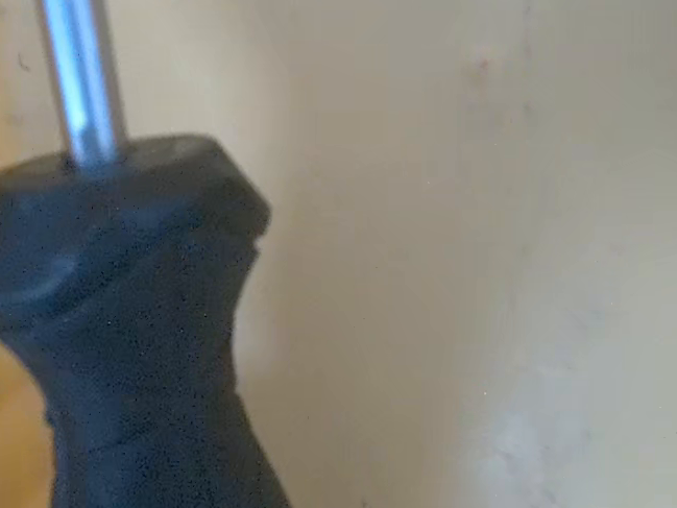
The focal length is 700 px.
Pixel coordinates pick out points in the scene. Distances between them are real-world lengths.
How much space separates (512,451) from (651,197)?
0.133 ft

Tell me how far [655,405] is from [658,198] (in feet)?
0.098

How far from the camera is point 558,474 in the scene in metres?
0.117

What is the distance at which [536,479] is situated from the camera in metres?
0.117

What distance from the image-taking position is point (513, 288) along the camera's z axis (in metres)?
0.110

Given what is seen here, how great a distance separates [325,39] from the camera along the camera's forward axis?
0.102 m

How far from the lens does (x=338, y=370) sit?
112 mm

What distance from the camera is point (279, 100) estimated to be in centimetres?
10.4

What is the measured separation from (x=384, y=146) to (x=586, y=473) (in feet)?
0.191

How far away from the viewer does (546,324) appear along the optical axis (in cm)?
11.2

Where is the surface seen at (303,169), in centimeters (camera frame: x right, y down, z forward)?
(-0.6, -1.1, 10.6)

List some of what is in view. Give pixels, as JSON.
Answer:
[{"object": "teal-and-black screwdriver", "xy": [165, 434]}]

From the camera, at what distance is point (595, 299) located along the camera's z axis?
11.2cm

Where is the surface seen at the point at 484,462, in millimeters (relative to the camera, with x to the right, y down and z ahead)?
(22, 31, 116)
